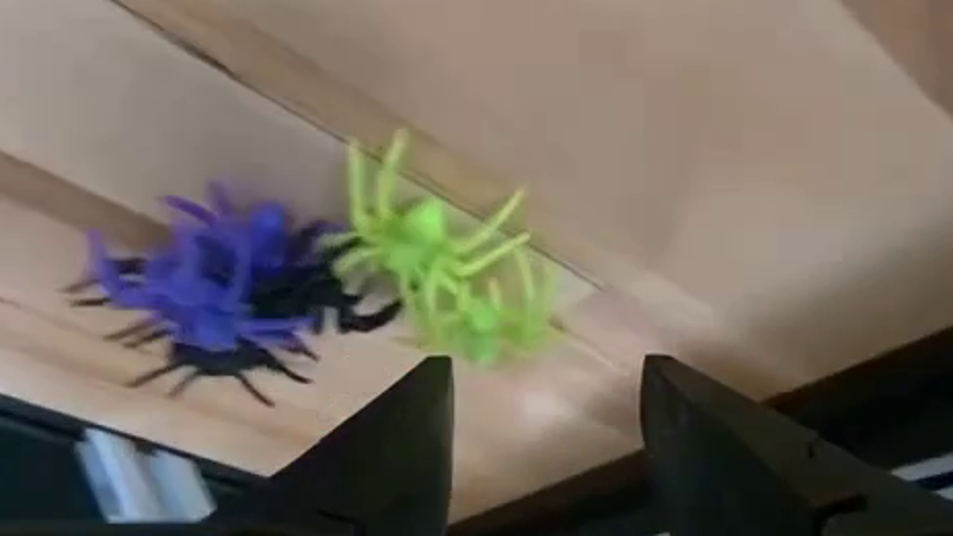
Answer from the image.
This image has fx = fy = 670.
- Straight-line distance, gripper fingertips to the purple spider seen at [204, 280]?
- About 5.7 cm.
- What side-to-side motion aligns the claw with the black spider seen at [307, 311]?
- 4.0 cm to the left or so.
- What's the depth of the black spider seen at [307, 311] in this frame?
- Depth: 10.7 cm.
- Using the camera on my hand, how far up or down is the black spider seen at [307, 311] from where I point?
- Roughly 1.2 cm up.
